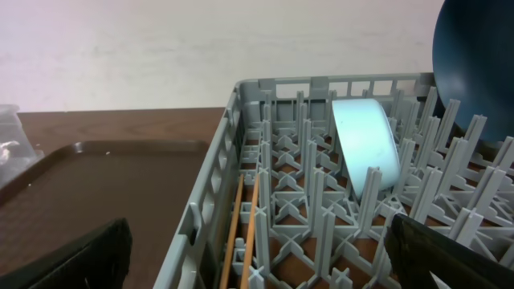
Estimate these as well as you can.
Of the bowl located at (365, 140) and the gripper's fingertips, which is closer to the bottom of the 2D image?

The gripper's fingertips.

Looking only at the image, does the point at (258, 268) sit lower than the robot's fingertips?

Yes.

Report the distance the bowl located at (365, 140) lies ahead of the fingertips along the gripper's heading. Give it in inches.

Approximately 6.8 in.

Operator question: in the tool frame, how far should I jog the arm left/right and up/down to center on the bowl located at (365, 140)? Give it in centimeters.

11.2 cm right, 3.6 cm down.

